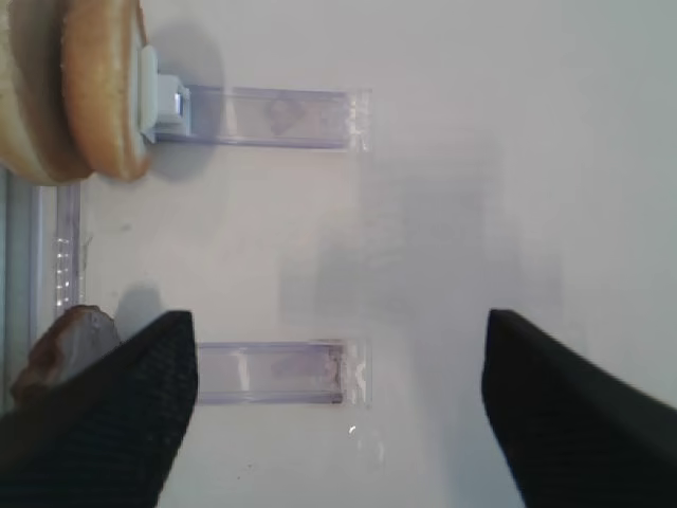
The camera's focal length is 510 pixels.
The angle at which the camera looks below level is 85 deg.
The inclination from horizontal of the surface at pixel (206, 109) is 1 deg.
